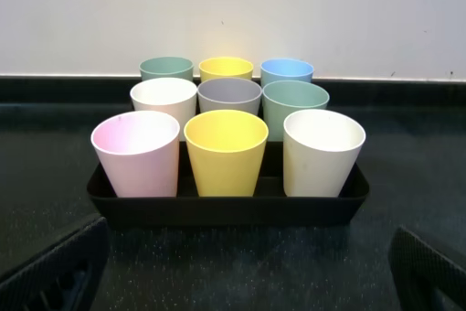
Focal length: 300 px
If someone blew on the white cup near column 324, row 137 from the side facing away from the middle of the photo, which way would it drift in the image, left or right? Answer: Left
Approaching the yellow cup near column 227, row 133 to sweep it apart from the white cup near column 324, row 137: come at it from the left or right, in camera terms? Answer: Right
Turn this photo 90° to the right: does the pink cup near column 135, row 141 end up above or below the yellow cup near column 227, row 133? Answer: Above
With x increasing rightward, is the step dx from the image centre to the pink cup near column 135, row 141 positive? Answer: No
